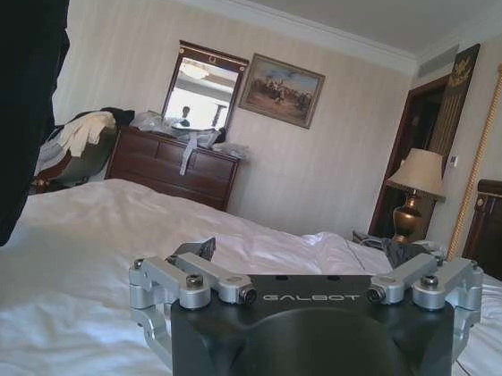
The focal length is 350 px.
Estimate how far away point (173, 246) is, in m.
1.09
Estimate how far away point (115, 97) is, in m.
3.71
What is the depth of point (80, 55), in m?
3.68
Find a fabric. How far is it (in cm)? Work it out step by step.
Location: (82, 130)
Edge pixels: (63, 147), (109, 113)
Size in the image = sqrt((109 - 63)**2 + (147 - 113)**2) = 57 px
Actual size ~ 46.8 cm
Depth = focal length * actual size / size in the image = 350 * 46.8 / 57 = 287.4 cm
